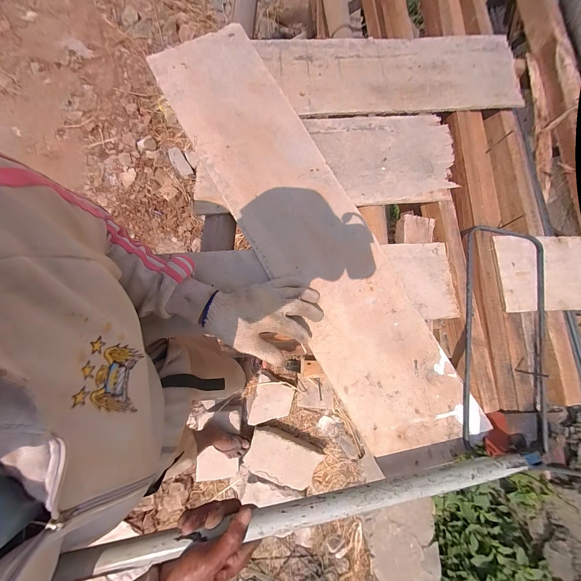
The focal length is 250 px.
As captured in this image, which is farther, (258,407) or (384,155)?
(258,407)

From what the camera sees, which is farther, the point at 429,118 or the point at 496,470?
the point at 429,118

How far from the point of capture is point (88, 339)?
0.204 m

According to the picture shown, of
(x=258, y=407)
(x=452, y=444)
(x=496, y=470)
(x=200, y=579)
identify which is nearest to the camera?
(x=200, y=579)

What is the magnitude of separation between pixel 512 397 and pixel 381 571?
1.424m

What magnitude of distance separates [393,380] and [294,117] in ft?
1.755

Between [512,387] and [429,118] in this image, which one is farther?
[429,118]

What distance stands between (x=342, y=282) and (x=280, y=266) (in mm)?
113

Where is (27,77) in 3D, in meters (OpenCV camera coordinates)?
(-1.724, -1.395, 1.657)

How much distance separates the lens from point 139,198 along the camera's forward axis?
153.1cm

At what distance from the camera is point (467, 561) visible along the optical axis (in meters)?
1.460

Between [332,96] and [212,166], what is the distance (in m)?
0.306

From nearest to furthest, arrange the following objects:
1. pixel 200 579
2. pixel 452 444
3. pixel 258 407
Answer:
pixel 200 579 → pixel 452 444 → pixel 258 407

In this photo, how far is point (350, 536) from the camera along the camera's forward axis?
1277 mm

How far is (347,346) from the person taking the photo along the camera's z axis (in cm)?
43.0

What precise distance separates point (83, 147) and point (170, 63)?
1.560m

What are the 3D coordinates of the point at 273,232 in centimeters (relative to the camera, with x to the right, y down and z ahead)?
(-3.1, -10.5, 45.9)

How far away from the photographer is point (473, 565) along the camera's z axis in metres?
1.439

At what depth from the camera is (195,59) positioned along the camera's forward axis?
20.69 inches

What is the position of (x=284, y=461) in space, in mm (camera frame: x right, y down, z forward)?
(-31, 841, 1246)

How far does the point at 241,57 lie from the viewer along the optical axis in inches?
20.81

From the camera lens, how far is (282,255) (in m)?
0.452

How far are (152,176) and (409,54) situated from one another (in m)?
1.527
